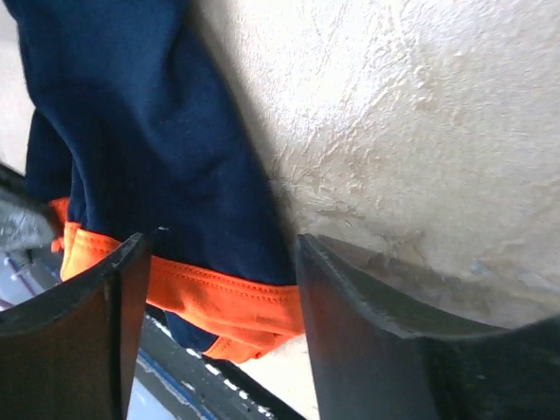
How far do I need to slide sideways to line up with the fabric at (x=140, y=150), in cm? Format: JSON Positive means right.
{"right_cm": -3.1}
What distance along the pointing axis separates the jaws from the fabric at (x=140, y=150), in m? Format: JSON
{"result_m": 0.030}
